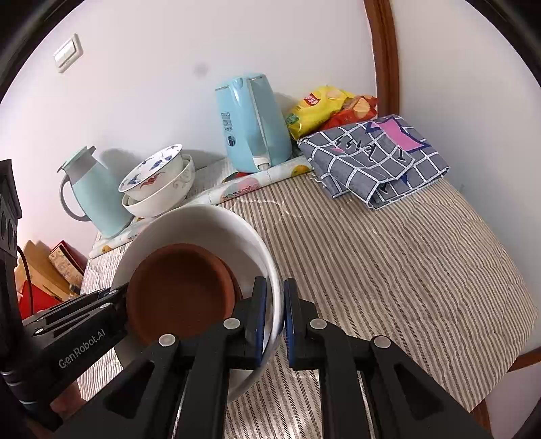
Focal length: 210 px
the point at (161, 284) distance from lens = 4.7 inches.
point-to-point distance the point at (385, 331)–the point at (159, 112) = 24.3 inches.
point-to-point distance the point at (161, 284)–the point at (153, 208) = 12.2 inches.
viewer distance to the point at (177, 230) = 5.3 inches.
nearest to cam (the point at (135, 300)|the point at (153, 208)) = The point at (135, 300).
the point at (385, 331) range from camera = 7.8 inches.
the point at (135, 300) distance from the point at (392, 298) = 10.5 inches.
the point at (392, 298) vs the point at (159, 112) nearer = The point at (392, 298).
